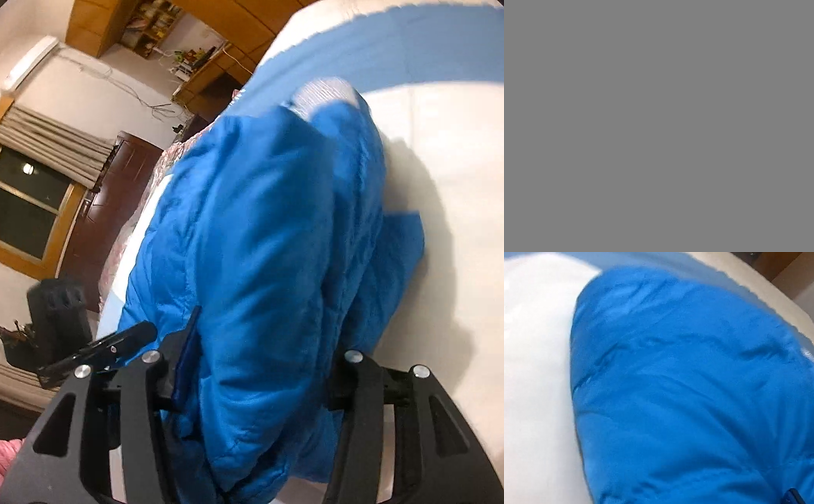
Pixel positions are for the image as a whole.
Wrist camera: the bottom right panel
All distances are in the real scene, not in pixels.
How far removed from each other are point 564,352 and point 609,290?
2.46 inches

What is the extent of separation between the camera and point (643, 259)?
1.225ft

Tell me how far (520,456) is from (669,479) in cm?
10.5

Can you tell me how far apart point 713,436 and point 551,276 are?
264 millimetres

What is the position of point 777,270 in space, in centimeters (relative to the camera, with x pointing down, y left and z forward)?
(-130.7, -122.2, 221.5)

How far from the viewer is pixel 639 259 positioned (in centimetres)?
36.7

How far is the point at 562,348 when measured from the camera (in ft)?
0.61

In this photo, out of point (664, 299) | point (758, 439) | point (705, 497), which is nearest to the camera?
point (705, 497)

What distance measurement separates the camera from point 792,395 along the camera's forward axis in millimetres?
119

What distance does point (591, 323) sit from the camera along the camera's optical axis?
151 millimetres

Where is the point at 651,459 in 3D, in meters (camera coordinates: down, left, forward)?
(0.029, 0.003, 0.081)

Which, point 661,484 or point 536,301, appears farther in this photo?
point 536,301

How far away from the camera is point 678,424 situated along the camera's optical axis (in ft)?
0.29

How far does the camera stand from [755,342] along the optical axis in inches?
5.22

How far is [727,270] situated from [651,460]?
26.57 inches

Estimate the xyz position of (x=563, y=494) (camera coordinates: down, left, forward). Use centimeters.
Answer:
(6.5, 6.2, 12.0)

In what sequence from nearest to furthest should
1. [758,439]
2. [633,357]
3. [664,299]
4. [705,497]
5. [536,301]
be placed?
[705,497], [758,439], [633,357], [664,299], [536,301]

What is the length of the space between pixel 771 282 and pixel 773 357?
2.74 metres

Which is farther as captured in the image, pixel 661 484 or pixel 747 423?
pixel 747 423

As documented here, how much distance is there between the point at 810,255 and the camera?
1854 mm

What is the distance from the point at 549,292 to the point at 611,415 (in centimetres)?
19.6

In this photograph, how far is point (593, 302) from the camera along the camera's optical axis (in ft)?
0.55
